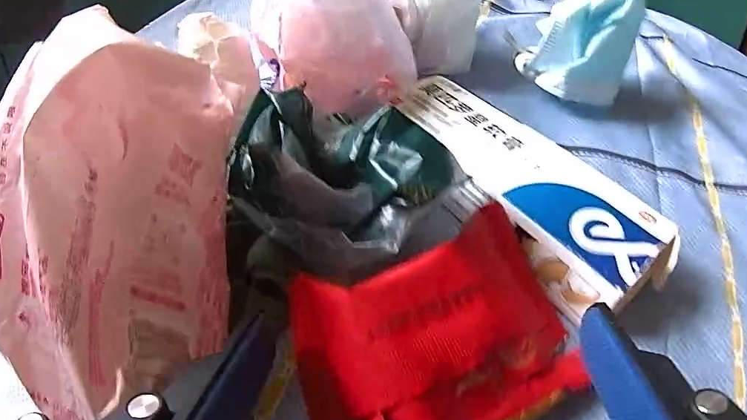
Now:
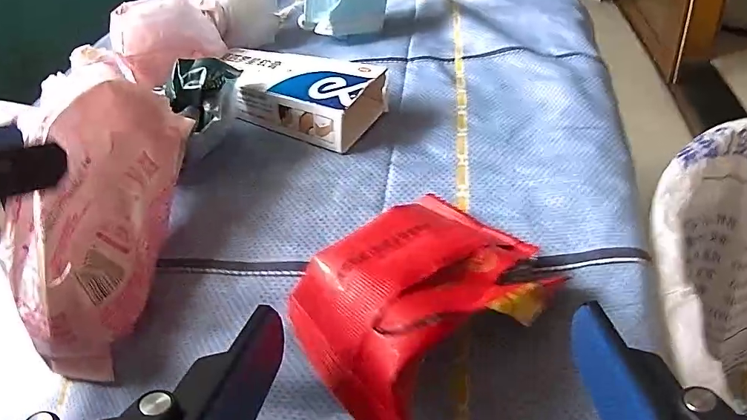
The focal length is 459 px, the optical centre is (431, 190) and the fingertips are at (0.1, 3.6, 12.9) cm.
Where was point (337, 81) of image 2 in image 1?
[610, 222]
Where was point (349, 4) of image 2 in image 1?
[594, 65]
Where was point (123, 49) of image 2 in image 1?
[279, 43]
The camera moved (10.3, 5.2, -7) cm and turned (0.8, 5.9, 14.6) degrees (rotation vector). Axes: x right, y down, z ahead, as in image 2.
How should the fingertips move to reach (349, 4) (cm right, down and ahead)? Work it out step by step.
In image 1: (594, 65)
Lens distortion: too large to triangulate
Estimated depth ~ 30.6 cm
Right of the camera ~ -5.9 cm
Down from the camera ~ -13.3 cm
Offset = (right, down, depth) - fingertips = (-5.9, -13.3, 30.6) - (0.1, 3.6, 12.9) = (-6.0, -16.9, 17.7) cm
Between the fingers? no
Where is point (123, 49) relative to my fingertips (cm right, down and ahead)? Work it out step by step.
In image 1: (279, 43)
Lens distortion: too large to triangulate
Estimated depth ~ 22.5 cm
Right of the camera ~ -18.9 cm
Down from the camera ~ -8.7 cm
Offset = (right, down, depth) - fingertips = (-18.9, -8.7, 22.5) - (0.1, 3.6, 12.9) = (-19.0, -12.3, 9.6) cm
Between the fingers? no
